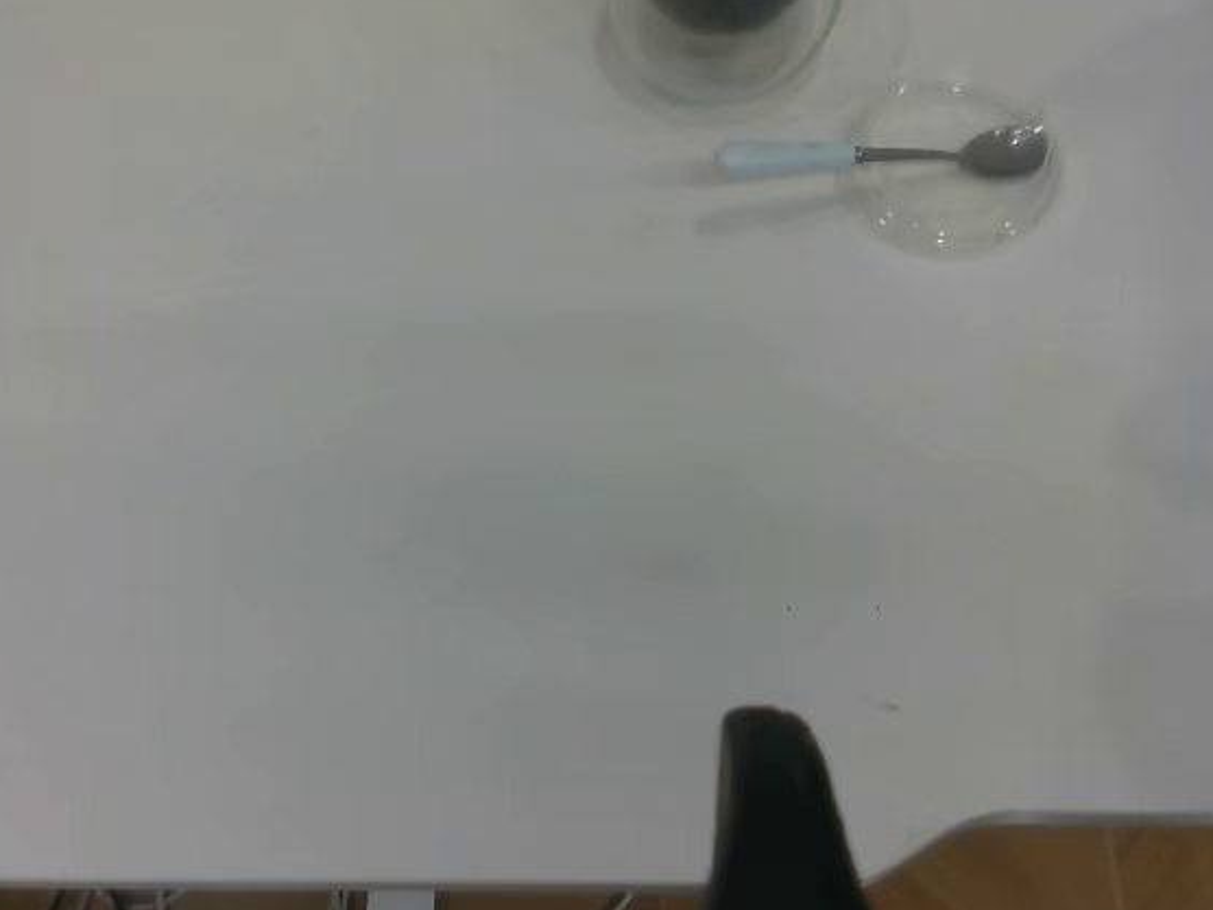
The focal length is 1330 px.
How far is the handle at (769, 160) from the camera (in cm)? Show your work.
Physical size ≈ 5.8 cm
Endpoints: (718, 160), (856, 160)
Size in pixels = 856 − 718 = 138 px
Distance = focal length × physical size ÷ size in pixels = 1330 × 5.8 ÷ 138 = 55.9 cm
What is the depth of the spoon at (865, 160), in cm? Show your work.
Physical size ≈ 13.3 cm
Endpoints: (721, 169), (1048, 149)
Size in pixels = √((1048 − 721)² + (169 − 149)²) = 328 px
Distance = focal length × physical size ÷ size in pixels = 1330 × 13.3 ÷ 328 = 53.9 cm
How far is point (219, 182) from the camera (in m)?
0.578
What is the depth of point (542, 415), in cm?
52.1
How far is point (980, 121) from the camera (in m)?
0.570
